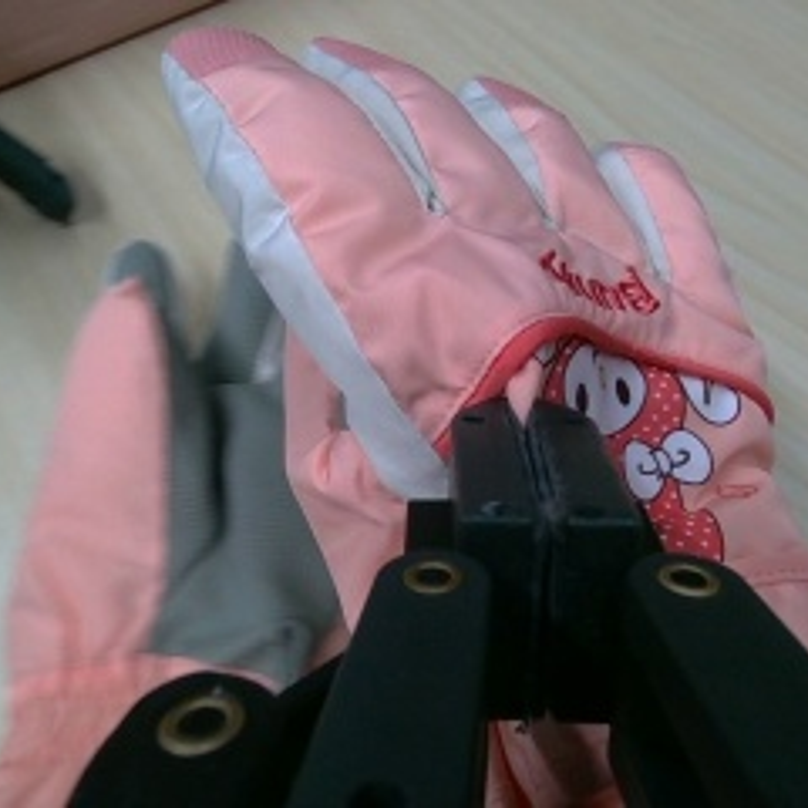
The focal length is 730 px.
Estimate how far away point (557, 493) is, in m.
0.082
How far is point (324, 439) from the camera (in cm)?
13.1
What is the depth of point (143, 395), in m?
0.215
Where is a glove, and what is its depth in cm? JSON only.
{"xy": [486, 260], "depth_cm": 11.9}
